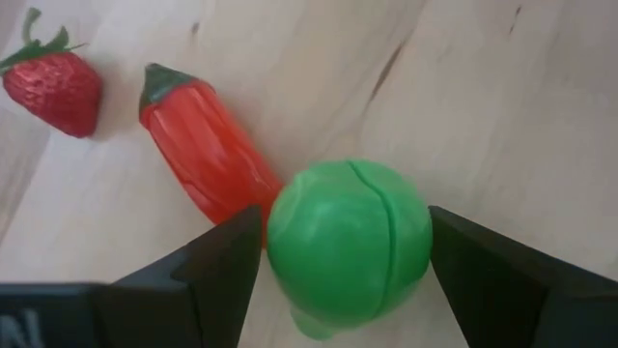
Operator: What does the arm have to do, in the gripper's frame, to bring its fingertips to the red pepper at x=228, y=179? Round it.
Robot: left by 4 centimetres / up by 1 centimetre / forward by 1 centimetre
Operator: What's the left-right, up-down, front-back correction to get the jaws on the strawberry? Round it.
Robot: left by 11 centimetres / up by 5 centimetres / forward by 4 centimetres
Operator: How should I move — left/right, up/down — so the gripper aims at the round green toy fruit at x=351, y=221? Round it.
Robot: right by 0 centimetres / up by 1 centimetre
